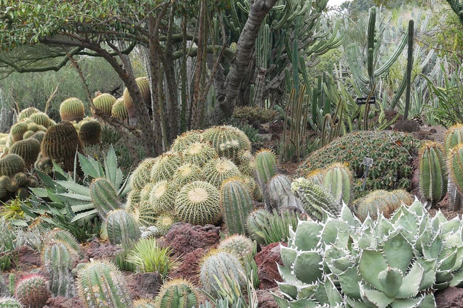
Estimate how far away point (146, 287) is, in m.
4.977
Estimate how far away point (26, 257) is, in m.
6.613
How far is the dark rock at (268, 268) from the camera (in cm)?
444.9
